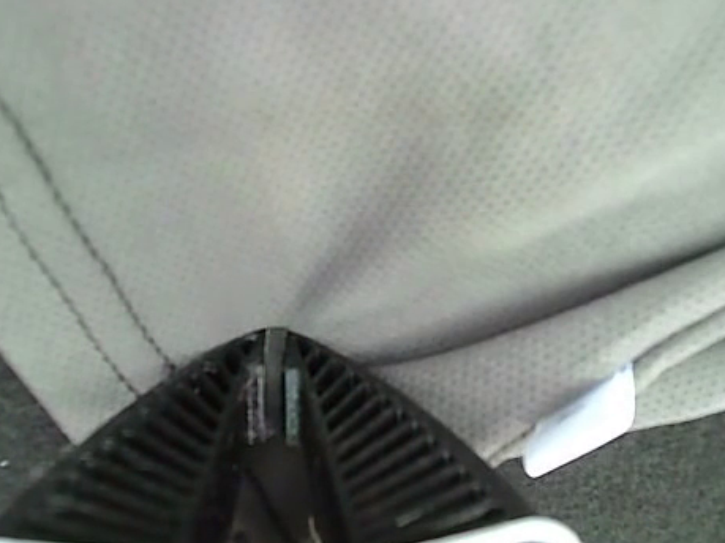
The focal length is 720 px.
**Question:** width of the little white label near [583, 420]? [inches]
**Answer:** I'd estimate 0.5 in.

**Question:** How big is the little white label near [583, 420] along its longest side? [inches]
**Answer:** It comes to about 1.2 in.

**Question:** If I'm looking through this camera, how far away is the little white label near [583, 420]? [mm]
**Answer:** The depth is 164 mm.

